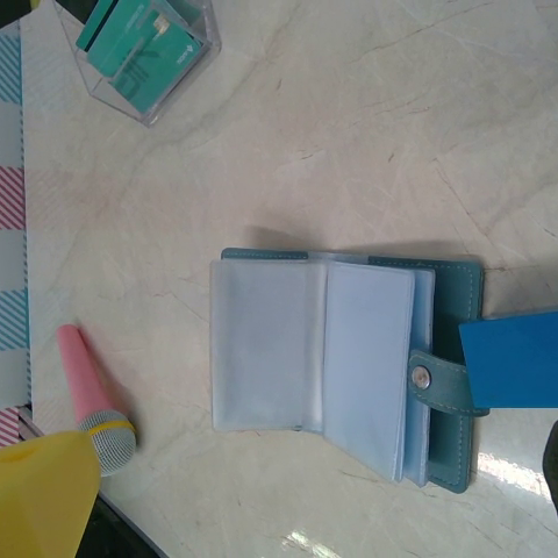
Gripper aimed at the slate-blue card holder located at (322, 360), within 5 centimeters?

no

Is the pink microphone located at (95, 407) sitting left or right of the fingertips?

left

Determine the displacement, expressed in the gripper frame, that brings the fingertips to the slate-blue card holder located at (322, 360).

right 0.1 centimeters, down 7.3 centimeters, forward 13.2 centimeters

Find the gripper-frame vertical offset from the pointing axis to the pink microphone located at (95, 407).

down 21.6 centimeters

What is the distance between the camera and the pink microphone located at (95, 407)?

41.6 centimeters

